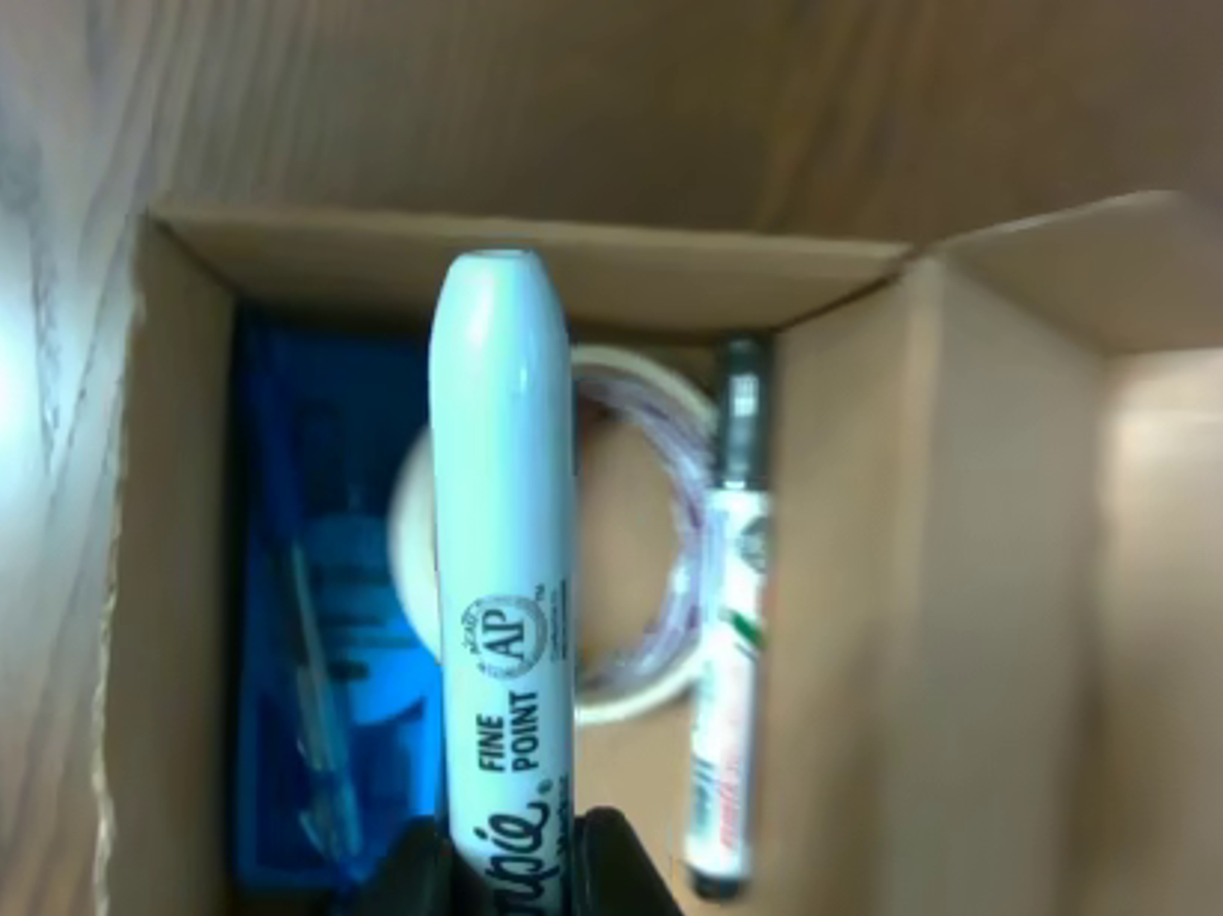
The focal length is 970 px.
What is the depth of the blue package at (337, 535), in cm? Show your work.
True size: about 14.1 cm
Opposite edges: (337, 334), (337, 887)
Size in the image = 887 - 334 = 553 px
Distance = focal length * true size / size in the image = 970 * 14.1 / 553 = 24.7 cm
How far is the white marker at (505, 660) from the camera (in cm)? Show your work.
True size: about 1.1 cm
Opposite edges: (444, 660), (572, 660)
Size in the image = 572 - 444 = 128 px
Distance = focal length * true size / size in the image = 970 * 1.1 / 128 = 8.3 cm
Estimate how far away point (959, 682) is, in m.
0.199
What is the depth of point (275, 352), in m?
0.238
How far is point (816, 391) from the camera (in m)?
0.212
